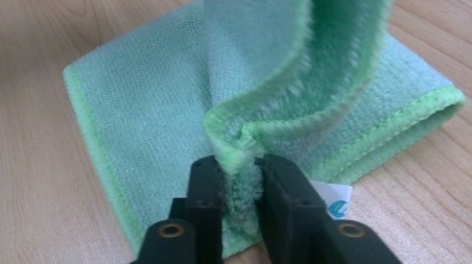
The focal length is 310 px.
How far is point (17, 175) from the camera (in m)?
0.154
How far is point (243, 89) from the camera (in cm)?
10.5
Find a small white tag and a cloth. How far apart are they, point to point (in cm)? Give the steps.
Small white tag: at (334, 192), depth ≈ 9.1 cm
Cloth: at (257, 75), depth ≈ 11.2 cm
Difference in the image plane ≈ 4.5 cm
Depth difference = 11.2 - 9.1 = 2.1 cm
Straight-line distance = √(difference in the image plane² + depth difference²) = √(4.5² + 2.1²) = 5.0 cm
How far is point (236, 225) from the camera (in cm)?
9.4
